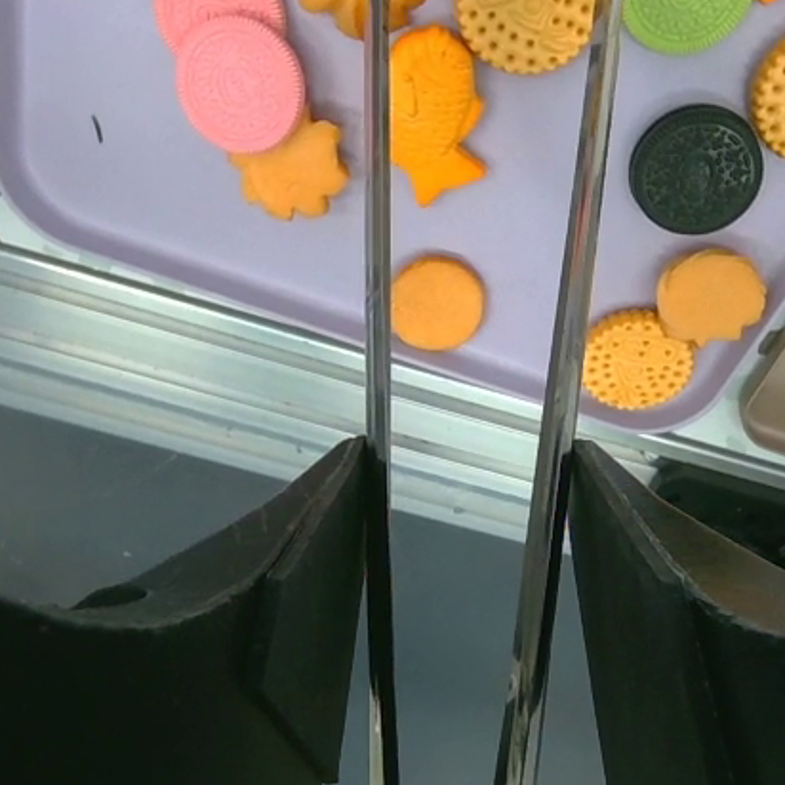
[INFO] the pink cookie near <239, 69> width across: 4.4 centimetres
[INFO] farther one between the purple tray and the pink cookie near <239, 69>: the purple tray
